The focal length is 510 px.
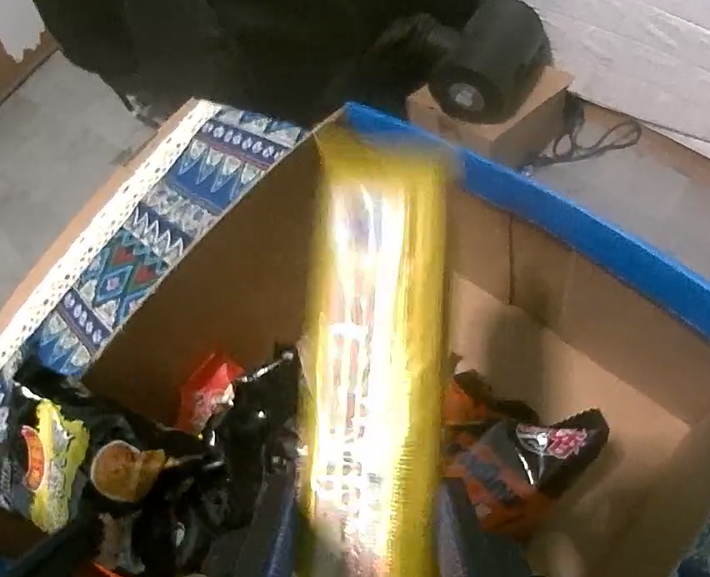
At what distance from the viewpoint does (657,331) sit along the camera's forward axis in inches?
7.54

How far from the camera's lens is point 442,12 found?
73.2 centimetres

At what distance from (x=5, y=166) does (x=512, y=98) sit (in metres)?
1.60

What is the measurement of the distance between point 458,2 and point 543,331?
0.68 meters

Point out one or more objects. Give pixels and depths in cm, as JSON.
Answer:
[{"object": "long gold packet", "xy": [375, 460], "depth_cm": 9.6}]

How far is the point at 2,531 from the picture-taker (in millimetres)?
197

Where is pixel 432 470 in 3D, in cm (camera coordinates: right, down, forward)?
(1.6, 3.6, 9.7)

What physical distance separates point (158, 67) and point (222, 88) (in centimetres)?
10.8

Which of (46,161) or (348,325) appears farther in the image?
(46,161)

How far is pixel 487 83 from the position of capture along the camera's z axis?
67.4cm

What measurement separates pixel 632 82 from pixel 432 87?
0.34 m

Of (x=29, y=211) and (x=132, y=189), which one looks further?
(x=29, y=211)

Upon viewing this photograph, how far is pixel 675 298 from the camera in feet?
0.55

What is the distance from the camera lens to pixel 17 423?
0.18 m

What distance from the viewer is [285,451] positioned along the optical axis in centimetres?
20.5

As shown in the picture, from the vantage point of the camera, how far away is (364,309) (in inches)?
4.11

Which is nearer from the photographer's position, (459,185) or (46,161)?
(459,185)

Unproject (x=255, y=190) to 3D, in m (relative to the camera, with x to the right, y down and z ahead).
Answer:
(-0.047, -0.047, 0.238)
